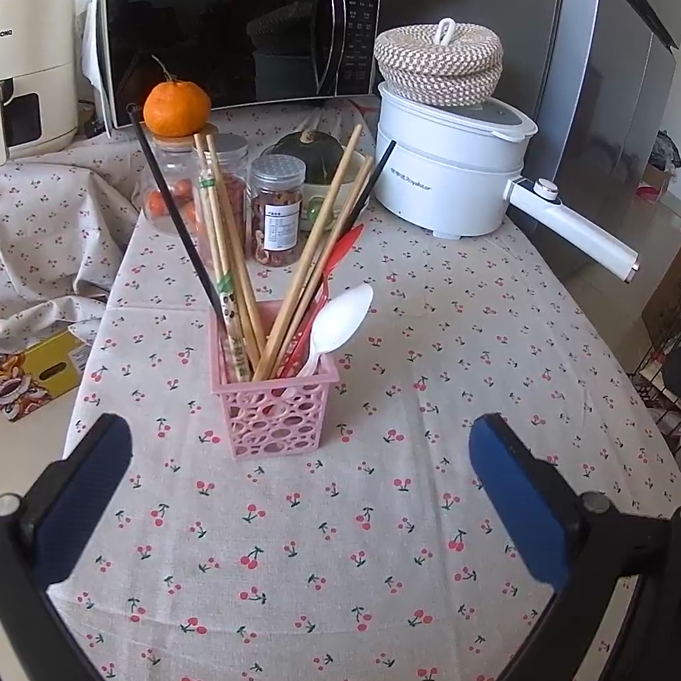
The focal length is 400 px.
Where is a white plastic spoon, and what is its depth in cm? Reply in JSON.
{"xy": [340, 319], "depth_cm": 24.1}
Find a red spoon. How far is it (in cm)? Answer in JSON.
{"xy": [343, 245], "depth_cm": 25.4}
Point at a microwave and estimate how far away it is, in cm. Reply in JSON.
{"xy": [256, 26], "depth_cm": 49.2}
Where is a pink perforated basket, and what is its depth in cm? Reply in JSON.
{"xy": [270, 417], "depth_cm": 26.1}
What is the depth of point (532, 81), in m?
0.522
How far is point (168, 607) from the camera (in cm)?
20.2
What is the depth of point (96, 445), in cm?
8.7
